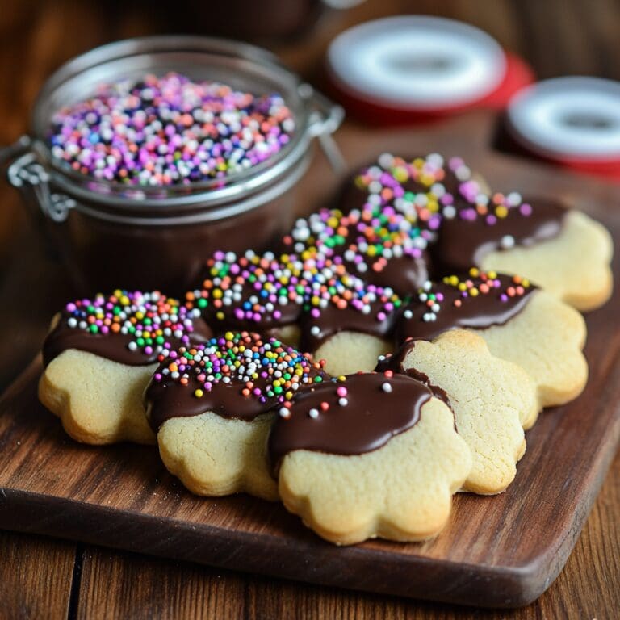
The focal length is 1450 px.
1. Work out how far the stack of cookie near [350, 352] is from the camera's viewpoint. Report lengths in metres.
0.452
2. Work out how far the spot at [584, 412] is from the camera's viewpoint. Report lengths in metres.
0.453
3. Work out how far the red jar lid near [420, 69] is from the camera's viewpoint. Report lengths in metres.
0.606
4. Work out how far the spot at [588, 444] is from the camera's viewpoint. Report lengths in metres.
0.442
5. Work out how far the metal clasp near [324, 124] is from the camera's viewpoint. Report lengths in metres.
0.514
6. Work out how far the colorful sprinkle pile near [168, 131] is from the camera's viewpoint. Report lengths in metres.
0.486
